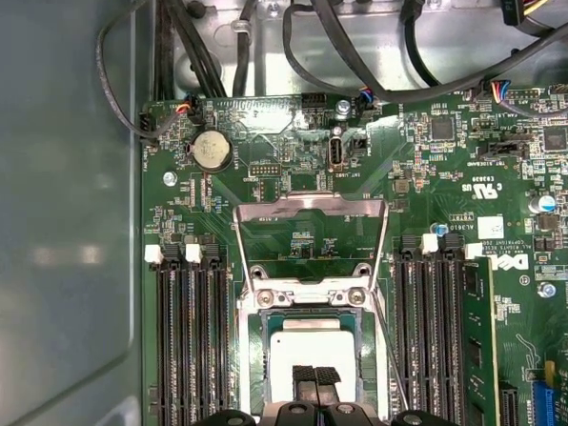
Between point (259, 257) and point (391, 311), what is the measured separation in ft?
0.241

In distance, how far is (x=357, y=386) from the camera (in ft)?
0.608

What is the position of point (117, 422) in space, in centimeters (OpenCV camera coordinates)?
(-8.2, 10.3, 18.2)

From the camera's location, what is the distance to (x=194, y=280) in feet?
0.645

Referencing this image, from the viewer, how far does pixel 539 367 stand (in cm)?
18.7

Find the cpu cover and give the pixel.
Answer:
(310,211)

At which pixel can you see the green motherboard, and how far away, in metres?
[438, 171], 0.198 metres

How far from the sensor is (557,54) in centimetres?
21.2

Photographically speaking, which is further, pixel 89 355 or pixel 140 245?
pixel 140 245

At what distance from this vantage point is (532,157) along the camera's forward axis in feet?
0.641

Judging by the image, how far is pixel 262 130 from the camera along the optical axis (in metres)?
0.205

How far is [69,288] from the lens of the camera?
14.5 centimetres

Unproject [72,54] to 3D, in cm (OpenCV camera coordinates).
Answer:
(-8.6, -6.5, 15.4)

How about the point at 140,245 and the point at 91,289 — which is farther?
the point at 140,245

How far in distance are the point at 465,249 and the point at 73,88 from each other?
0.614 ft

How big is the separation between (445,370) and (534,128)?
134 mm

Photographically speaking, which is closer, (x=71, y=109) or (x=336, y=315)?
(x=71, y=109)

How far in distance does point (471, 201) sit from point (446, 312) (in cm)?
5.9

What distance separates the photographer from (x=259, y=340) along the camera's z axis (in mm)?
194
